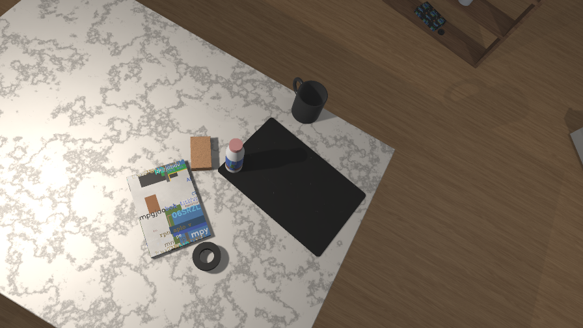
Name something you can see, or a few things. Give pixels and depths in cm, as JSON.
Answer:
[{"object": "book", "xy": [167, 207], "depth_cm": 86.6}, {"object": "mug", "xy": [310, 96], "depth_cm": 103.5}, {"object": "box", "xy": [200, 153], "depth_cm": 91.7}]

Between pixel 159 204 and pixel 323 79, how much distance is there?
48.00 inches

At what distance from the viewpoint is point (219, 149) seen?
0.95 m

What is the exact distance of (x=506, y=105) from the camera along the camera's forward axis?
79.76 inches

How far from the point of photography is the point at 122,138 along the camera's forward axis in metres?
0.92

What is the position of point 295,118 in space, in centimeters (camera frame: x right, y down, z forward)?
(1.1, -12.4, 102.0)

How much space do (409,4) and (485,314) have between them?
5.388 ft

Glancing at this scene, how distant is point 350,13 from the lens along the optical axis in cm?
206.8

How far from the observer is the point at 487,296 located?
5.272 feet

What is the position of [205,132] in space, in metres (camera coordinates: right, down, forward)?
(-0.220, -0.080, 0.964)

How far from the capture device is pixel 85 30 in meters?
1.01

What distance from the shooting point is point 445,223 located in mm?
1699

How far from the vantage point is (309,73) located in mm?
1872

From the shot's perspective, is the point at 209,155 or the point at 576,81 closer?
the point at 209,155

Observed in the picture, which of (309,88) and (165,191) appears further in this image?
(309,88)

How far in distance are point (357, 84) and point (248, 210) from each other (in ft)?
3.92

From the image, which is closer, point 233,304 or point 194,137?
point 233,304

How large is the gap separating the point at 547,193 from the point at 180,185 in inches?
71.05
